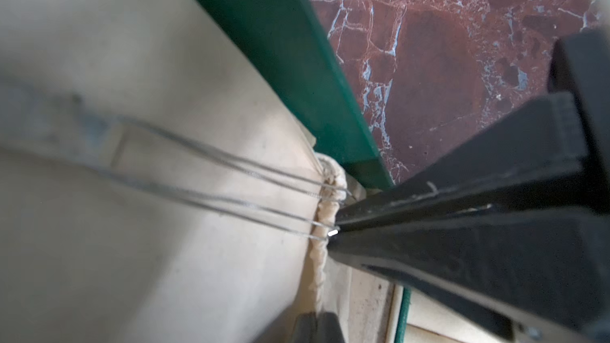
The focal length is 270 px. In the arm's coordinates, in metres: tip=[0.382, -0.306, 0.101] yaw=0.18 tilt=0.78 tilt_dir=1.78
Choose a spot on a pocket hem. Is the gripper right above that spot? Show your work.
Pocket hem: pixel (324, 265)
Going straight down, the gripper lands at: (320, 298)
Gap right in the picture ≈ 0.003 m
Gap up in the picture ≈ 0.020 m
Picture right, in the arm's axes = (cos(yaw), sin(yaw)) = (cos(0.18), sin(0.18)) = (0.984, 0.179)
Picture up, in the arm's axes = (-sin(yaw), cos(yaw)) = (-0.179, 0.984)
Move = gap right × picture right + gap up × picture up = 0.003 × (0.984, 0.179) + 0.020 × (-0.179, 0.984) = (-0.001, 0.020) m
New position = tip + move = (0.382, -0.306) + (-0.001, 0.020) = (0.381, -0.286) m
Distance to move = √((-0.001)² + 0.020²) = 0.02002 m
Lined up (within 0.02 m)? 0.02002 ≥ 0.02, so no
